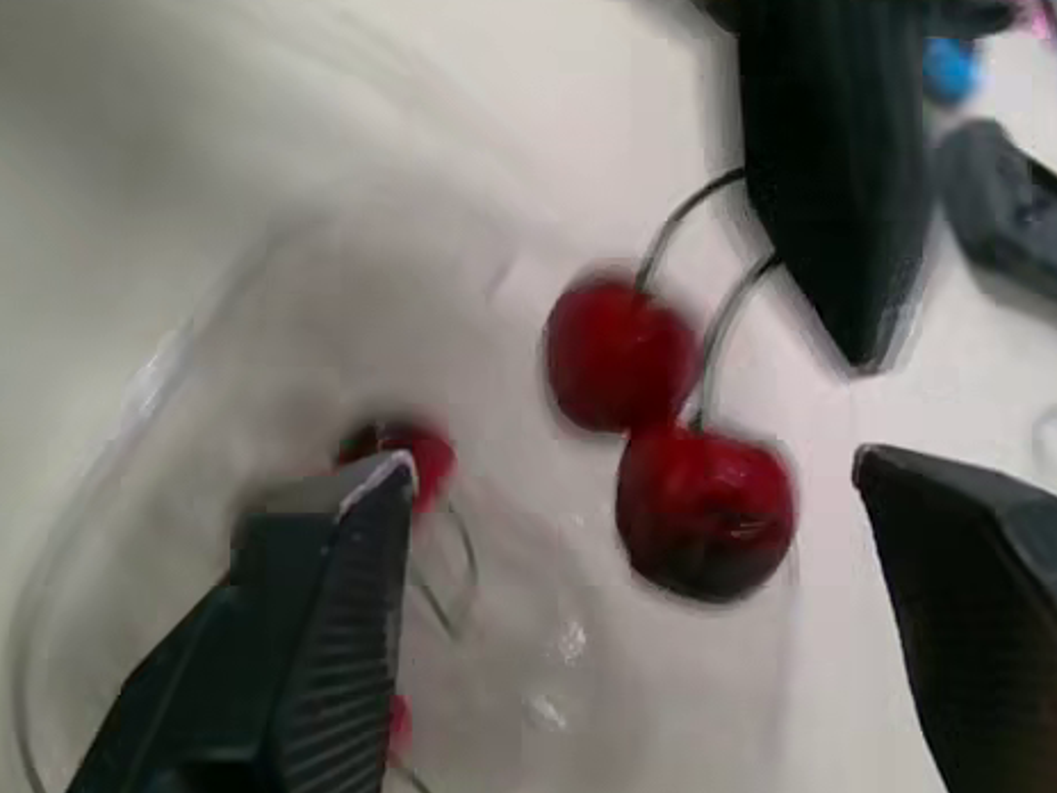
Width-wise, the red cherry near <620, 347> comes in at 1 in.
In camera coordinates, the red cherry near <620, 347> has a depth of 5 in.
